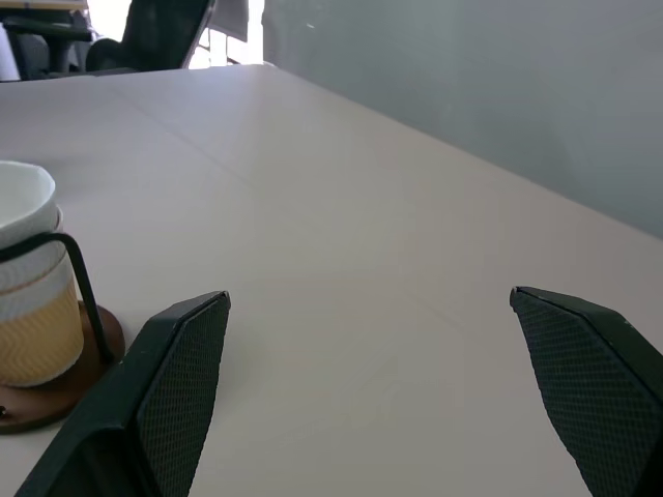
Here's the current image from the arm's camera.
depth reading for the paper cups at (31, 300)	215 mm
